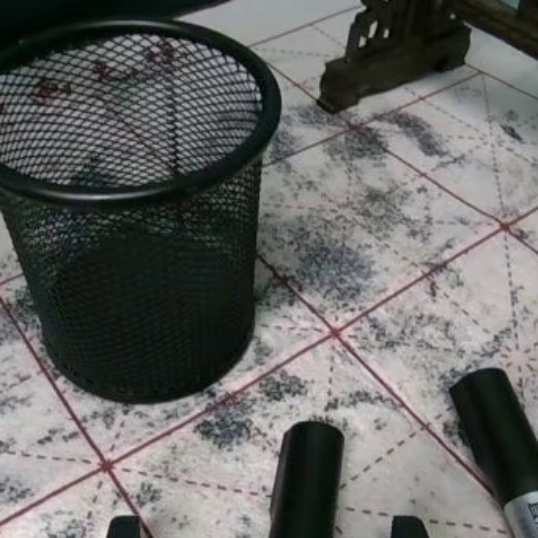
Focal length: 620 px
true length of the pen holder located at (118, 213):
0.127 meters
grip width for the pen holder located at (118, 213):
0.079 meters
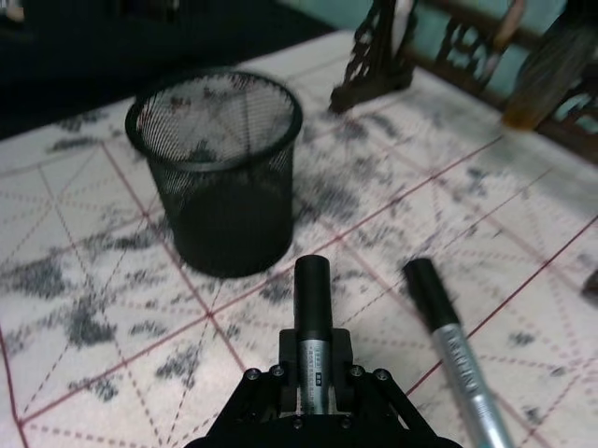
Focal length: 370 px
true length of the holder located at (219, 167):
0.126 meters
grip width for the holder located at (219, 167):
0.076 meters
